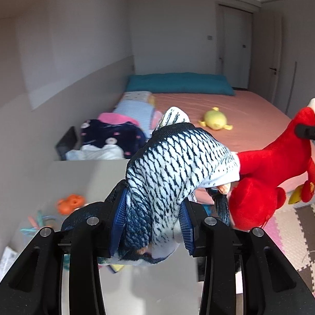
**What's the distance to the blue-and-white plush fish at <172, 168> from the camera position? Tell me briefly.**
I'd say 100 millimeters.

**Length of the straight line joining the white table at <97, 177> and pixel <24, 128>? Tell me briefly.**
Around 303 millimeters.

**Distance of the white table at <97, 177> from the lens? Tell me briefly.**
Close to 472 millimeters.

**depth from camera for pixel <216, 25>
Tell me briefly.**
Pixel <216, 25> sits about 2033 millimeters away.

**Give the depth of pixel <24, 128> relative to the camera. Tell me briefly.**
The depth is 373 millimeters.

